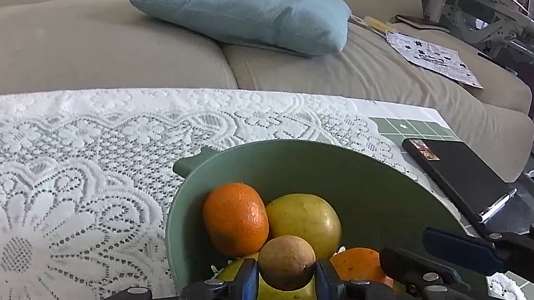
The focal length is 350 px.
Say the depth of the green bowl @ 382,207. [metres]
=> 0.275 m
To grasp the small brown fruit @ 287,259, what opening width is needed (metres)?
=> 0.024 m
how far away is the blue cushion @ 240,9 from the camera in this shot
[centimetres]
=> 62.1 cm
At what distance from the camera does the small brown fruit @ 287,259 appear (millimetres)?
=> 145 mm
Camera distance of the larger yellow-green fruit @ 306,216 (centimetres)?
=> 23.4 cm
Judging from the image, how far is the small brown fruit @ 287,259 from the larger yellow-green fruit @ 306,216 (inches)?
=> 3.6 in
